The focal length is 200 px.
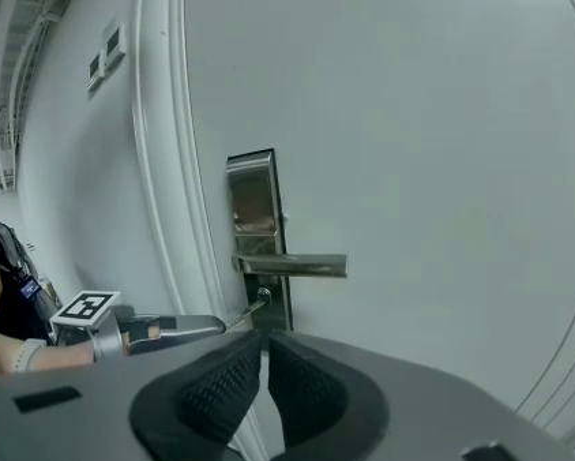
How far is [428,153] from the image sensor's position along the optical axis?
18.2 cm

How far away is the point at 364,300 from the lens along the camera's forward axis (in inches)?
9.68

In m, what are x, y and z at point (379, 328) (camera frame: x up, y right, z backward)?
(-0.127, 0.123, -0.247)

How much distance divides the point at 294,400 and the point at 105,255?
69.0 centimetres

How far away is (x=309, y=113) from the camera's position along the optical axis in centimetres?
21.3

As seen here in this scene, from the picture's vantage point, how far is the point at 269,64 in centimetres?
21.1

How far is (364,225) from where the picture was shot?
0.738 ft

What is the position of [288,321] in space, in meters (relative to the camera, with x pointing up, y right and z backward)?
(-0.132, 0.002, -0.285)

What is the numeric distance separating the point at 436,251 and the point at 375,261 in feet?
0.227

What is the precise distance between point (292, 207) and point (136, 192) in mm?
328

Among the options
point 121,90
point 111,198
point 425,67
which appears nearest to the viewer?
point 425,67

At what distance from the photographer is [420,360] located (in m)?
0.237

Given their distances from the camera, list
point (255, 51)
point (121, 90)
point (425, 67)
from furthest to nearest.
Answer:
point (121, 90)
point (255, 51)
point (425, 67)

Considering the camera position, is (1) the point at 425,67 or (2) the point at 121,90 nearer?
(1) the point at 425,67

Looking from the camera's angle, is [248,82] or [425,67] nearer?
[425,67]

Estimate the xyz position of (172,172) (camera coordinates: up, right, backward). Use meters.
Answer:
(0.092, -0.180, -0.288)

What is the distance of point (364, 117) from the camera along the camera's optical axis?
0.195 metres

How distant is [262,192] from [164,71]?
0.883 ft

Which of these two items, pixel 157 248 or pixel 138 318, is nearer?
pixel 138 318

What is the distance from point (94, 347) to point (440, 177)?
37.6cm

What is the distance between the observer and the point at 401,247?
215 millimetres

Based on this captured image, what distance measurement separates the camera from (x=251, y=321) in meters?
0.322

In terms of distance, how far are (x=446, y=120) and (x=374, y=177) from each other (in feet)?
0.316
